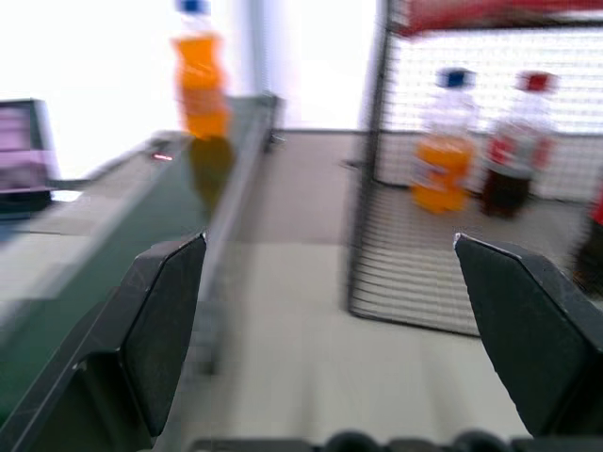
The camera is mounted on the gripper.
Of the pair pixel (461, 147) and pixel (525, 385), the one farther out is pixel (461, 147).
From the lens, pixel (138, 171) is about 0.514 meters away.
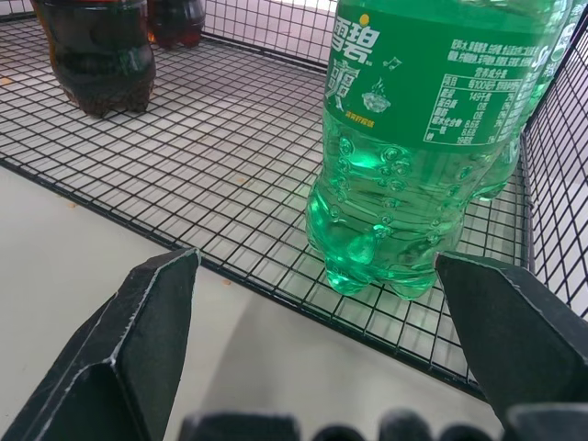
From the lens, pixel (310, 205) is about 0.154 meters away.
